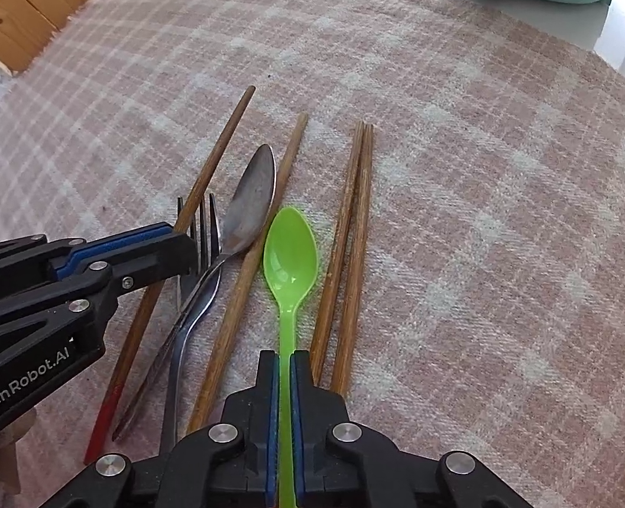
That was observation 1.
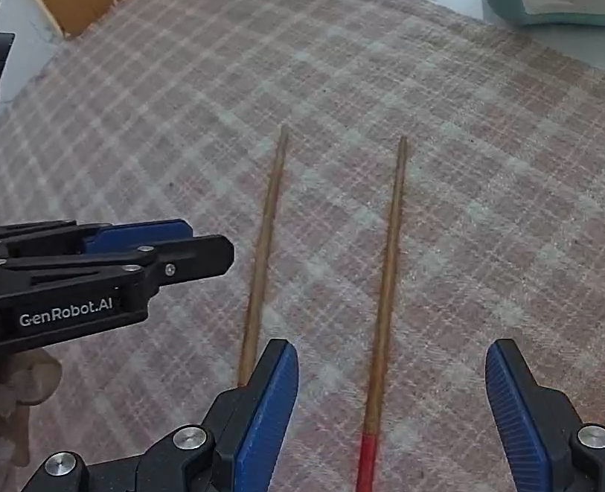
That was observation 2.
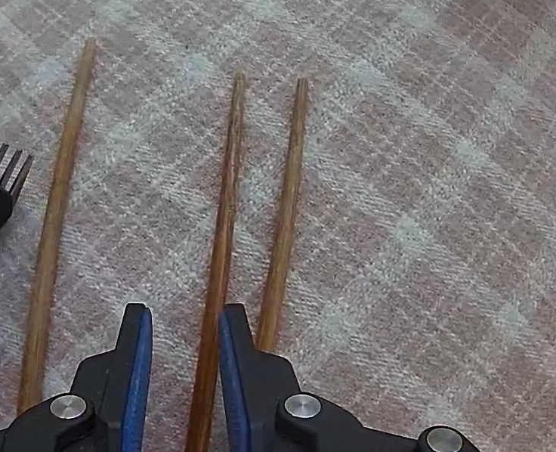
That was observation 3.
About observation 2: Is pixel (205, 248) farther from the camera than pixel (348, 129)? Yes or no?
No.
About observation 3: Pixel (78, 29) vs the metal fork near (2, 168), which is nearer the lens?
the metal fork near (2, 168)
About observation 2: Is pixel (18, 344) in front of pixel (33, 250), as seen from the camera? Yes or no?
Yes.
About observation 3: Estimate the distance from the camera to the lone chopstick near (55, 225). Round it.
It's 15 centimetres away.
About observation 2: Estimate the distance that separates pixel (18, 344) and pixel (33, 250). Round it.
Straight line: 9 centimetres.
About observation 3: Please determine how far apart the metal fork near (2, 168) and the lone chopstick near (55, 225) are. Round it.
It's about 3 centimetres.
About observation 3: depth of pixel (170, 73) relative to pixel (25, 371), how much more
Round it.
Close to 3 centimetres.
